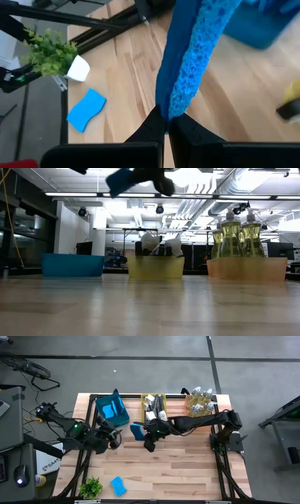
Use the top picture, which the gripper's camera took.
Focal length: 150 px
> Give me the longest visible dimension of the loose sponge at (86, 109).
Approx. 4.2 in.
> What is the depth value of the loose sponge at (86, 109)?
Approx. 15.7 in.
